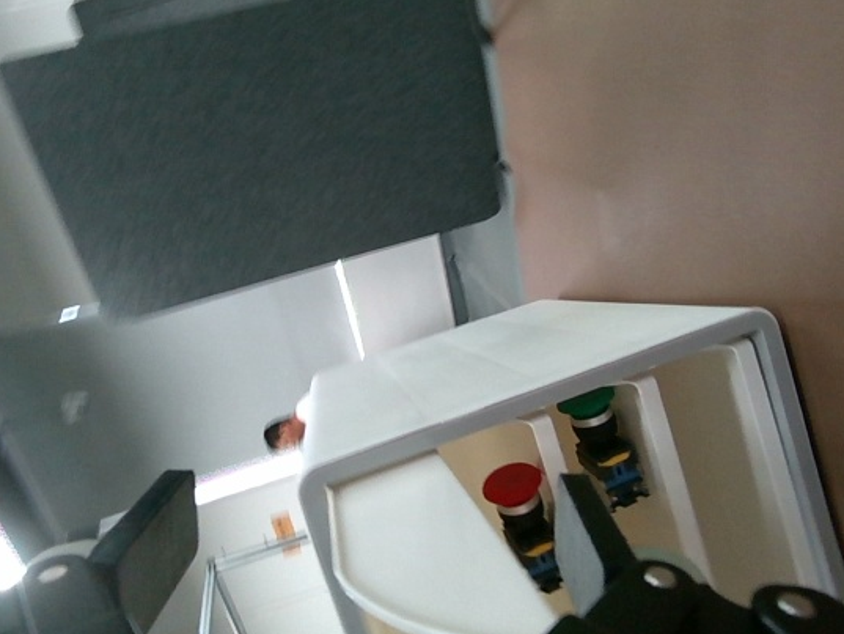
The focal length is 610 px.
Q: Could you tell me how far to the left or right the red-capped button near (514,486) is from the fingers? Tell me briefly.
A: About 73 millimetres to the right.
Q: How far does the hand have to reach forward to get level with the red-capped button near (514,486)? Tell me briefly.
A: 206 millimetres forward.
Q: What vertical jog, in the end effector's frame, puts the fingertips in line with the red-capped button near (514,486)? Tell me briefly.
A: It's 88 millimetres down.
